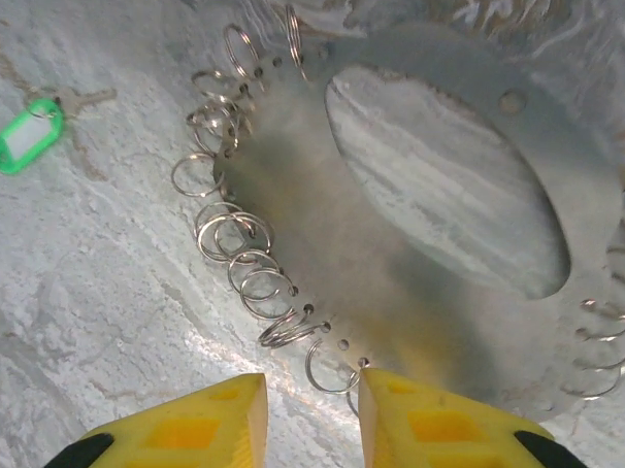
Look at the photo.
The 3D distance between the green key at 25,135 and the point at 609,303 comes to 26.3 centimeters.
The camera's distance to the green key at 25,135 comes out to 19.8 centimeters.
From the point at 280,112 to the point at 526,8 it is 10.0 centimeters.
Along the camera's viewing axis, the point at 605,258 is 13.9 centimeters out.
